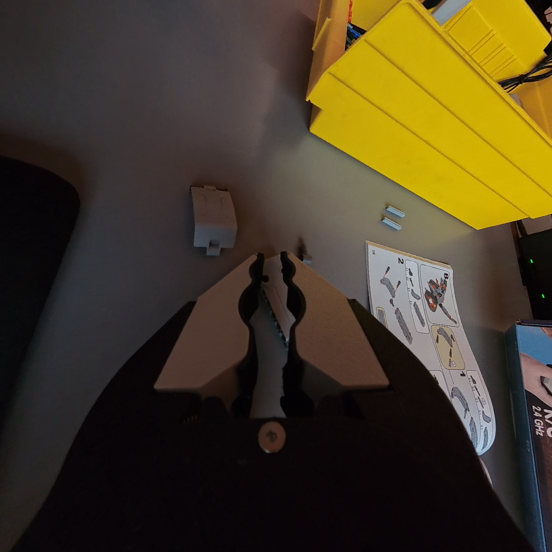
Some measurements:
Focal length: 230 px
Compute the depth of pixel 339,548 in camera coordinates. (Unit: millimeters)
37 mm
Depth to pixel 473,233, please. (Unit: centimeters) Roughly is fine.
30 cm
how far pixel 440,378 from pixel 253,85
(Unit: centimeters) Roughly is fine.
29 cm
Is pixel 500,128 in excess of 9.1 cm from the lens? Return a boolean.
true
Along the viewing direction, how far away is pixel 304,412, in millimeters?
147 mm
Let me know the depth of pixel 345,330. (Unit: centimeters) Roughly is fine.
8 cm
